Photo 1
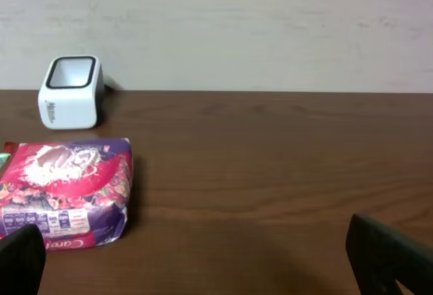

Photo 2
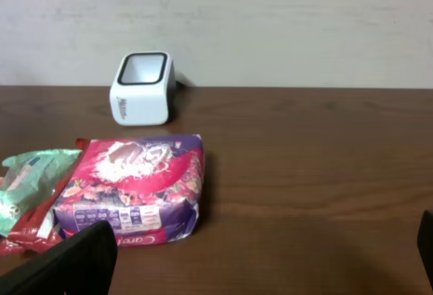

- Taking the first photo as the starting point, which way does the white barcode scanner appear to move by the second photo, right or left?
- Right
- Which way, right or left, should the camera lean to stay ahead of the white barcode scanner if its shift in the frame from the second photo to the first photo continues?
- Left
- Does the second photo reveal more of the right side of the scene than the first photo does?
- No
